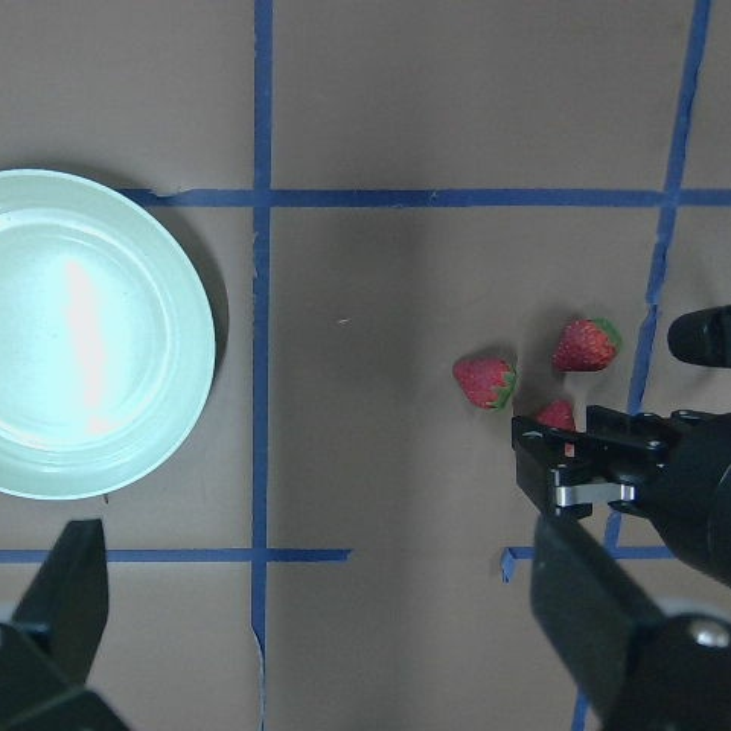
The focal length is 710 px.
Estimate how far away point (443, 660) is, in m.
0.51
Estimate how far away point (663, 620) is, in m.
0.11
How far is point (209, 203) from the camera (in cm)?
41.4
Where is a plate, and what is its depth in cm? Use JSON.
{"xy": [43, 323], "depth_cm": 42.9}
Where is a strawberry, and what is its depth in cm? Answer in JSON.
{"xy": [486, 379], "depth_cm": 42.1}
